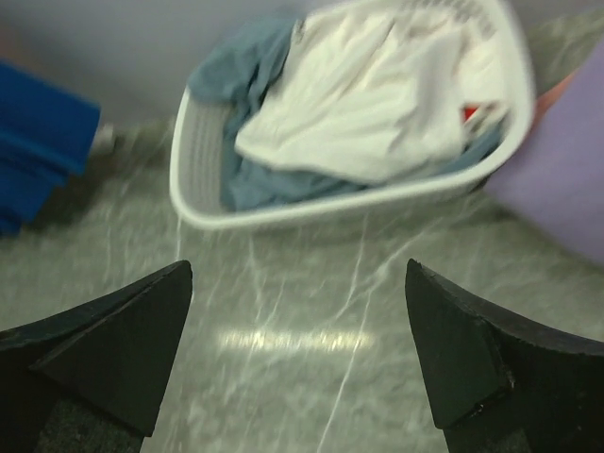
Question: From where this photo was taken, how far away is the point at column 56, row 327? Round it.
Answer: around 8 centimeters

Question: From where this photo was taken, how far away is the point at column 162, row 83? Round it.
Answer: around 51 centimeters

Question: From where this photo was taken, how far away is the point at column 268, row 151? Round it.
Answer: around 42 centimeters

